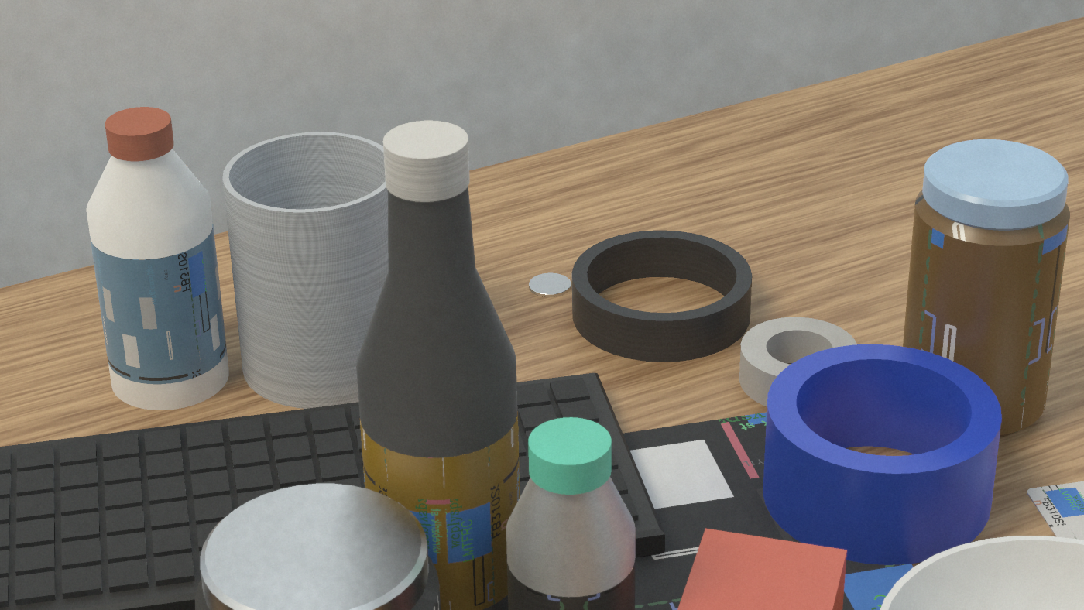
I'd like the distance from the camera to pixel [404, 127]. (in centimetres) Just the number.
75.2

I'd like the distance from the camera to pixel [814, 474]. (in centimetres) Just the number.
89.5

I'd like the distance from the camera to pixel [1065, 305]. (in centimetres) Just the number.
108.7

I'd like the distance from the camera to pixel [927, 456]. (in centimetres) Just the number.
89.0

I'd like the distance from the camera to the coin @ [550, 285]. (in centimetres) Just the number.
110.8

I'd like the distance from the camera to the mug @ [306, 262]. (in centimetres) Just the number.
97.3

